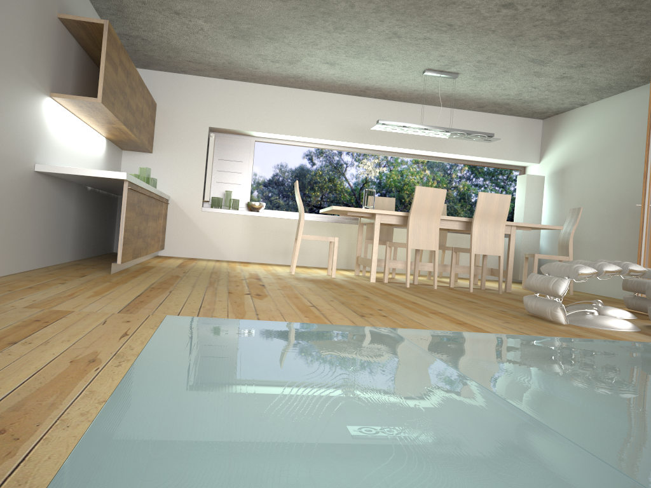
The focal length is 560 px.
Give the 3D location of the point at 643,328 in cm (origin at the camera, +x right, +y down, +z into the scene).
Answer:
(213, 68, 377)

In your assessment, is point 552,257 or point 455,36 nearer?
point 455,36

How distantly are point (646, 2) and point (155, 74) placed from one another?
18.7ft

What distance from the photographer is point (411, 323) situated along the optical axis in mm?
3110

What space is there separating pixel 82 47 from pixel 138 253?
1943 mm

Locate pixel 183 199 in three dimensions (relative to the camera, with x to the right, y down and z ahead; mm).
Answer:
(-1905, -366, 7556)

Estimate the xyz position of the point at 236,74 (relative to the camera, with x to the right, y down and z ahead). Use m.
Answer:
(-1.17, -1.99, 7.37)

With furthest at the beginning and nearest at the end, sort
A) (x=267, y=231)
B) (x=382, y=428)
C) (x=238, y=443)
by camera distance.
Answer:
(x=267, y=231) > (x=382, y=428) > (x=238, y=443)

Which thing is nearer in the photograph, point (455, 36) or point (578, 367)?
point (578, 367)

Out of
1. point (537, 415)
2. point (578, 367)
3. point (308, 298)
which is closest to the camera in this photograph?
point (537, 415)

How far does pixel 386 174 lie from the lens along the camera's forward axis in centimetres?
848

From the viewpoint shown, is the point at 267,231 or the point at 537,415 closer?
the point at 537,415

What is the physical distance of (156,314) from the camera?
8.86ft

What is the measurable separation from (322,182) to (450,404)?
22.5 feet

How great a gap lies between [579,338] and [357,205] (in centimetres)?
551

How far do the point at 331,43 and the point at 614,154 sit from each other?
12.1 ft

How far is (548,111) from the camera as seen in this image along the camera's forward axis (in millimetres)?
7926

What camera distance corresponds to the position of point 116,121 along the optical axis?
207 inches

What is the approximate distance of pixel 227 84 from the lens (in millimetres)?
7655

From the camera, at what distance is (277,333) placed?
2475 millimetres

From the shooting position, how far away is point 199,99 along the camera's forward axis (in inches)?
299

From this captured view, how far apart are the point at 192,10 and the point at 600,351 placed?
448 centimetres

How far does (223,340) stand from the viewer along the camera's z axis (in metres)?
2.21
